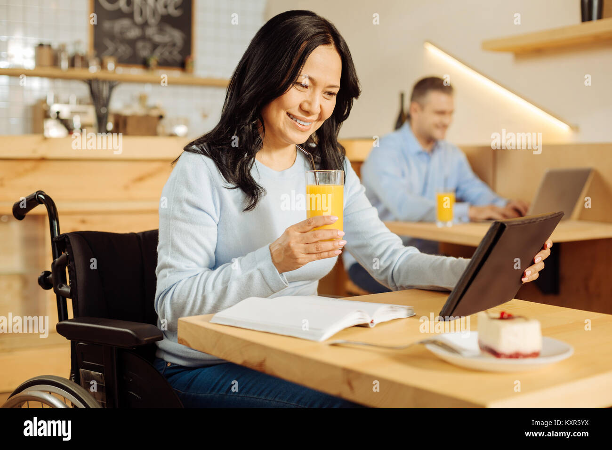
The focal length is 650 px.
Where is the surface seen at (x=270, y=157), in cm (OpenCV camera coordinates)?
(-8, -16, 150)

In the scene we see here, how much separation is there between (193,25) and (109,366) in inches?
196

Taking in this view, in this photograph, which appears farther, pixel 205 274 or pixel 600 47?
pixel 600 47

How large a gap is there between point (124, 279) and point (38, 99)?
424 cm

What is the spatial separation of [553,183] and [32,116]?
4010 mm

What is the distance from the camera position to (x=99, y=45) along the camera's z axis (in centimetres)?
535

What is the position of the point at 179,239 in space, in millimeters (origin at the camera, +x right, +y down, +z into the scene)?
(-243, 28, 1258)

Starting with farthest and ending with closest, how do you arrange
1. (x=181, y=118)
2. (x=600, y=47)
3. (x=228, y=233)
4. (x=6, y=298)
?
(x=181, y=118) > (x=600, y=47) > (x=6, y=298) > (x=228, y=233)

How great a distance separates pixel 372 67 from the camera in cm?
463

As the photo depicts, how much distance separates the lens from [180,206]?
4.23 feet

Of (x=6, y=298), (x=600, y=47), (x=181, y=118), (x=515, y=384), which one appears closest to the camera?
(x=515, y=384)

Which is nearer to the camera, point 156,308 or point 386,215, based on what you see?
point 156,308

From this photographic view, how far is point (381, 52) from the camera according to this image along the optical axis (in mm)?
4551

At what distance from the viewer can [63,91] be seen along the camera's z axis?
517 centimetres

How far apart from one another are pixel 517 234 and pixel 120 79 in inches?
182

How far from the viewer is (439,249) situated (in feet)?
10.6

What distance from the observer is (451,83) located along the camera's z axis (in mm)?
3992

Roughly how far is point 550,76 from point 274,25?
2.38 meters

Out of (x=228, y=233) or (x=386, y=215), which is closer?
(x=228, y=233)

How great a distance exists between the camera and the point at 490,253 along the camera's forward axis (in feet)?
3.08

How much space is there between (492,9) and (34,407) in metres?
3.27

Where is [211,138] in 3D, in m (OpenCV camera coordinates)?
(-0.21, -0.19, 1.44)

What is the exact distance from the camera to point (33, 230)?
2.58 metres
